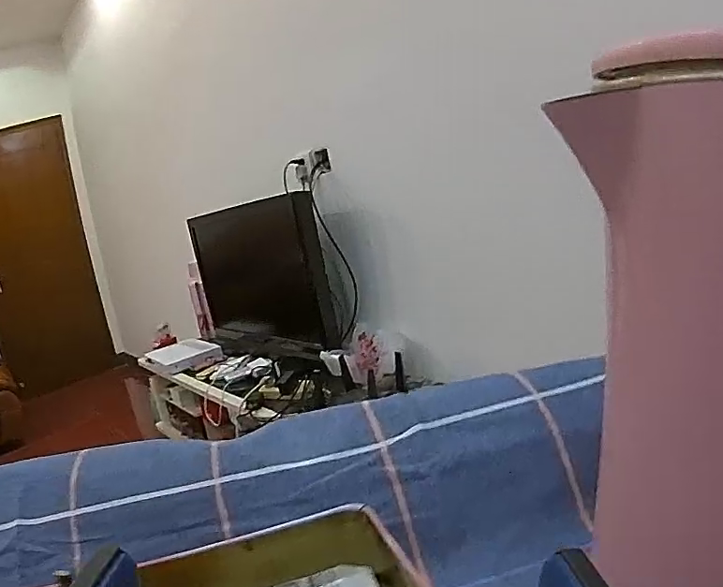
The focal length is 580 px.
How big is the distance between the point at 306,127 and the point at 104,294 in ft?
10.345

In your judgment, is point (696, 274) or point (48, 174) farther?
point (48, 174)

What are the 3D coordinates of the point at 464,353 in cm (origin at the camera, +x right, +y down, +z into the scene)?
(25.4, 14.3, 139.5)

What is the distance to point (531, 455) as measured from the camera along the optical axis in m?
0.282

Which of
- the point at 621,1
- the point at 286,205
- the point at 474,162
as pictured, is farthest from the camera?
the point at 286,205

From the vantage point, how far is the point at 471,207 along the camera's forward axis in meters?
1.276

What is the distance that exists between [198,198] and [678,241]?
244.3 centimetres

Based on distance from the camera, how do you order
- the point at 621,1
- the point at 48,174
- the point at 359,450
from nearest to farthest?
the point at 359,450
the point at 621,1
the point at 48,174

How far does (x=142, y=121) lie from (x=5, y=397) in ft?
5.583

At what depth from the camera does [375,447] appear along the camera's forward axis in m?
0.293

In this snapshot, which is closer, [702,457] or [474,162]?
[702,457]

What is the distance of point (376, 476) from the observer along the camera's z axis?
28.1 cm

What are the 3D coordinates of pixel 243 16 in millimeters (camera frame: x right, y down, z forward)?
(-390, -979, 1811)

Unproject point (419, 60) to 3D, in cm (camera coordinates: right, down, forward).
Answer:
(13.7, -55.4, 127.9)

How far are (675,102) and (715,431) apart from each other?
9.7cm

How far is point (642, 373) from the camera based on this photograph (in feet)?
0.587

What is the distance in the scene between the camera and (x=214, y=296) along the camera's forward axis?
2091 mm

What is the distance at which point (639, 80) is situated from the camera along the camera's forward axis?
144 mm

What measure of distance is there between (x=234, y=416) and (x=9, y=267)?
3.105 meters

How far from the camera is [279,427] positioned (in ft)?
1.030

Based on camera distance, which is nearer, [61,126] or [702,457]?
[702,457]

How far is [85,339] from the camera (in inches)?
161.18

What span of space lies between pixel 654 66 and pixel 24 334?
4470 mm
